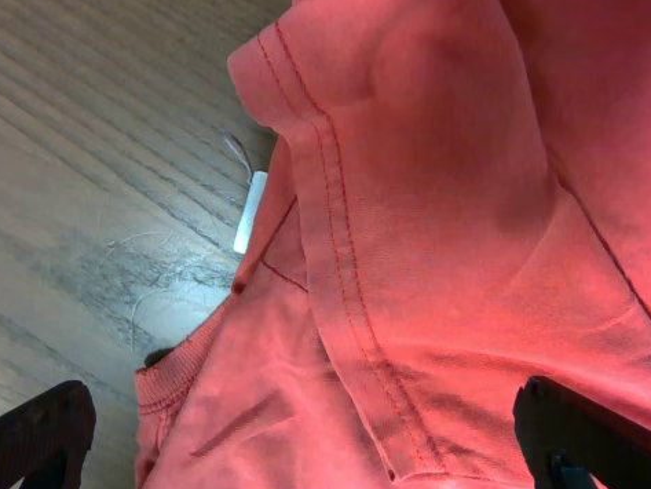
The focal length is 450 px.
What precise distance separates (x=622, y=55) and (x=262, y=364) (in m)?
0.169

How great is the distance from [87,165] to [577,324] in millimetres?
192

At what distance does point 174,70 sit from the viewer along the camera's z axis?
0.513ft

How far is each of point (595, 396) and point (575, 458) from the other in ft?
0.383

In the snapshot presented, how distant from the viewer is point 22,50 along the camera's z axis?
0.154m

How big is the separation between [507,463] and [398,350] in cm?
6.5

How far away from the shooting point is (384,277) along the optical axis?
166 mm

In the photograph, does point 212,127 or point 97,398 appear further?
point 97,398

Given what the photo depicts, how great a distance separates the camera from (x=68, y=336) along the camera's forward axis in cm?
17.9

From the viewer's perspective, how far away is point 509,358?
0.175 metres

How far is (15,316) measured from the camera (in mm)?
177

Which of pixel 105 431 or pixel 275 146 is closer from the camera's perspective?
pixel 275 146

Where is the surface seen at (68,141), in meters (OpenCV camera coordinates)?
(-0.096, -0.038, 0.161)

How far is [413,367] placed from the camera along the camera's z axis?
177 mm

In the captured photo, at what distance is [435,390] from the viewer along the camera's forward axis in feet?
0.590

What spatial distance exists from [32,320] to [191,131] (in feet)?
0.338

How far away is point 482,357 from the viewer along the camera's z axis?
175 mm

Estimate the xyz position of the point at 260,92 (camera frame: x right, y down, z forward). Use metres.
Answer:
(-0.023, -0.052, 0.154)

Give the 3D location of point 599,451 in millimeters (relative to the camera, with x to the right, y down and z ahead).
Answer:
(44, 33, 73)

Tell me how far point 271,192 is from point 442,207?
62mm
